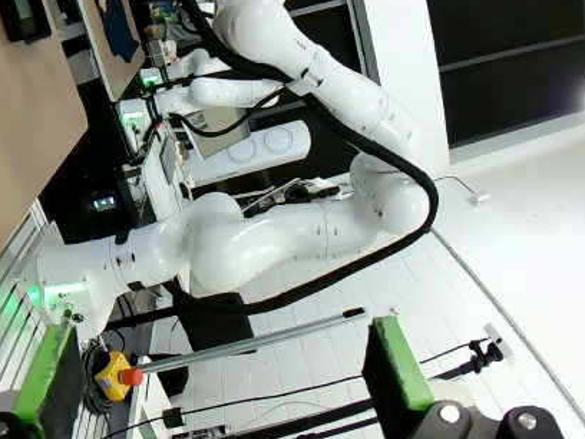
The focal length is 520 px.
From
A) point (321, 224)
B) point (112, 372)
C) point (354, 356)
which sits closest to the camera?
point (321, 224)

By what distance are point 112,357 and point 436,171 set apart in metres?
4.71

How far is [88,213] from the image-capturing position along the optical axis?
2.49 metres

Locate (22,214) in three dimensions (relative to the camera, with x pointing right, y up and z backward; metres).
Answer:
(-0.336, 0.003, -0.587)

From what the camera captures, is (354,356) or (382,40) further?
(382,40)

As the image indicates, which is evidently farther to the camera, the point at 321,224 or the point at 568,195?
the point at 568,195

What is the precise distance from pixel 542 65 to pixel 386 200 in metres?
5.40

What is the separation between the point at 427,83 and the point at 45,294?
4.63 m

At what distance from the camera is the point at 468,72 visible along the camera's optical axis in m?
5.11

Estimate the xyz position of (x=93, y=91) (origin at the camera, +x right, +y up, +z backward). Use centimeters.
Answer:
(-72.4, 47.0, -176.6)

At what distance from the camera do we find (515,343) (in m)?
3.08

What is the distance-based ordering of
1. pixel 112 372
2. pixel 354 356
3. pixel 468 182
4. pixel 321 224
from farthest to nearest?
pixel 468 182, pixel 354 356, pixel 112 372, pixel 321 224

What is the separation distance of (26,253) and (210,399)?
9.149 ft

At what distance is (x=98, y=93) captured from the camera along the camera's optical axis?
1.75 m

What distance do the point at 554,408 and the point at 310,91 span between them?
265.6 cm

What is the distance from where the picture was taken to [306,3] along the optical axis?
15.212 ft

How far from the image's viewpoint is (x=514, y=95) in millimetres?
5329

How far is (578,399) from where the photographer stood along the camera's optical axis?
2546 millimetres

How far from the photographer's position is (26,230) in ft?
2.83

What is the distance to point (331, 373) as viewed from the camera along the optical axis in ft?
11.12

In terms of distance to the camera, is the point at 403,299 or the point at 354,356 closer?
the point at 354,356

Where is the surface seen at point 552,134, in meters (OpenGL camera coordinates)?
(3.046, 0.930, -5.467)

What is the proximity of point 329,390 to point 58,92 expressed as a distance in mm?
2849
